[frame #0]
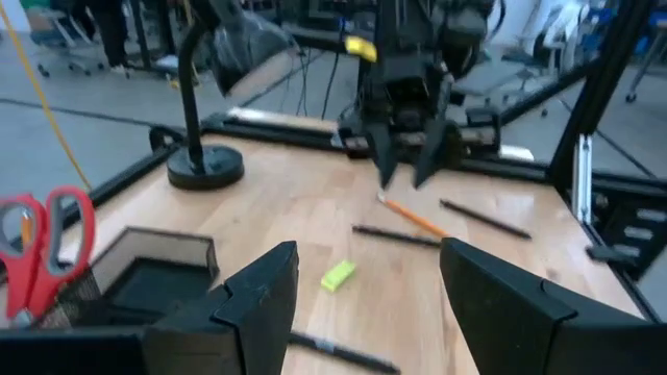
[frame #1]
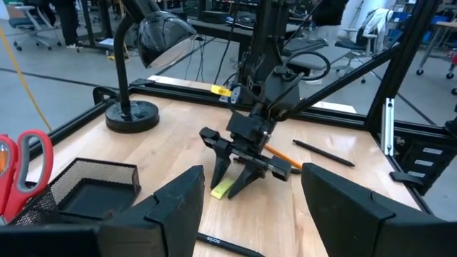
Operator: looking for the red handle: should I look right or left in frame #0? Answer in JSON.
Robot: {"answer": "left"}
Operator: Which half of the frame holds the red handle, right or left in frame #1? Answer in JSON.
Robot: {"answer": "left"}
